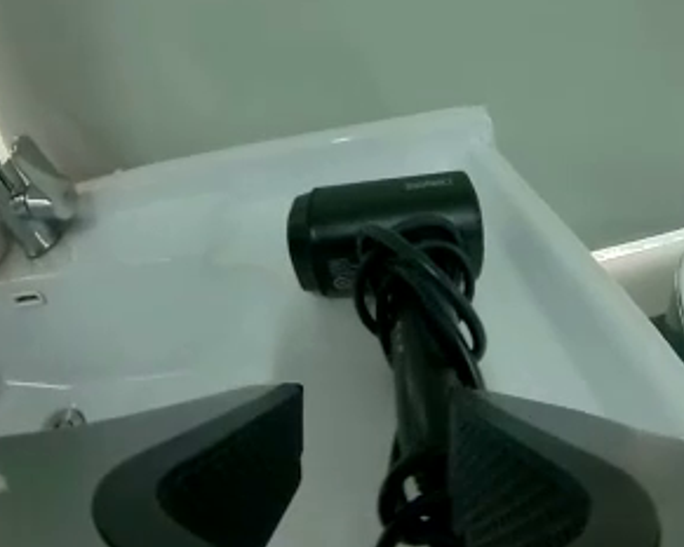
* **depth at the spot at pixel column 210, row 430:** 7.1cm
* **the spot at pixel column 356, row 59 depth from viewpoint:** 40.5cm
* **the spot at pixel column 661, row 252 → the spot at pixel column 50, row 273 length:** 98.6cm
* **est. distance the spot at pixel column 287, row 444 to the spot at pixel column 466, row 123:** 33.6cm
* **deeper object, the spot at pixel column 50, row 273 vs the spot at pixel column 661, row 252:** The spot at pixel column 661, row 252
